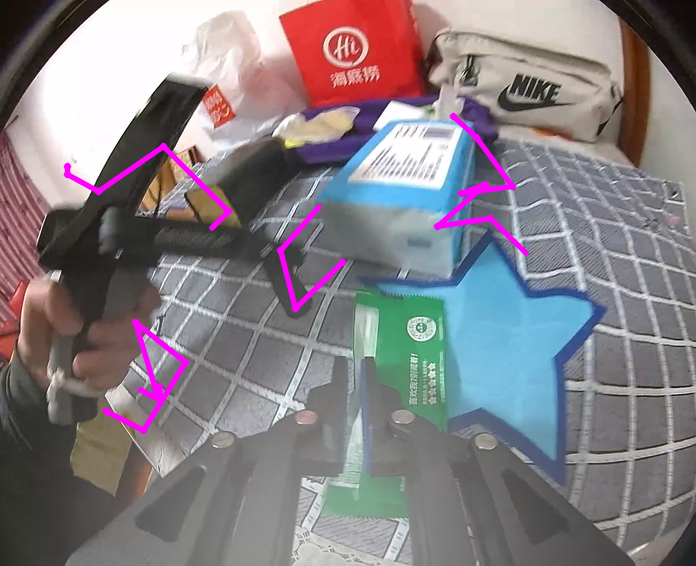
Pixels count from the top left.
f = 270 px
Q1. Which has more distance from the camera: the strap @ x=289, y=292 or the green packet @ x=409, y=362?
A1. the strap

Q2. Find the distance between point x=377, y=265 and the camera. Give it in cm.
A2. about 19.1 centimeters

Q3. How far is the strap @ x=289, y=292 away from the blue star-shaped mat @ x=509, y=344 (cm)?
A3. about 14.9 centimeters

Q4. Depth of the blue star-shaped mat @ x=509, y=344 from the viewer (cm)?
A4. about 12.9 centimeters

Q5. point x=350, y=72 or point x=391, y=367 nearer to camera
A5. point x=391, y=367

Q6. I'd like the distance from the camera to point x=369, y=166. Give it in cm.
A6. about 17.2 centimeters

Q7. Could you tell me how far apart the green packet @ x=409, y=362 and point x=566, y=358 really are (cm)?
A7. about 9.1 centimeters

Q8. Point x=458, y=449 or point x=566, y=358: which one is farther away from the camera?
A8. point x=566, y=358

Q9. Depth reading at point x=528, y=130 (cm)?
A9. about 30.3 centimeters

